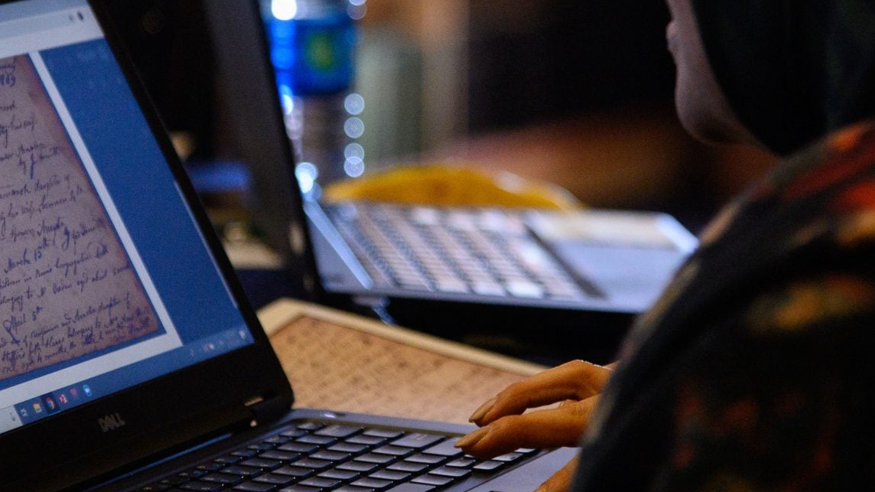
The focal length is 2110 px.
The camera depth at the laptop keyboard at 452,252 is 111 centimetres.
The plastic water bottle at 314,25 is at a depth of 145 centimetres.
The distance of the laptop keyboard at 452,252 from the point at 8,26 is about 32 centimetres.
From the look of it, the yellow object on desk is 136 centimetres from the camera.
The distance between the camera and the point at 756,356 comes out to 67 centimetres.
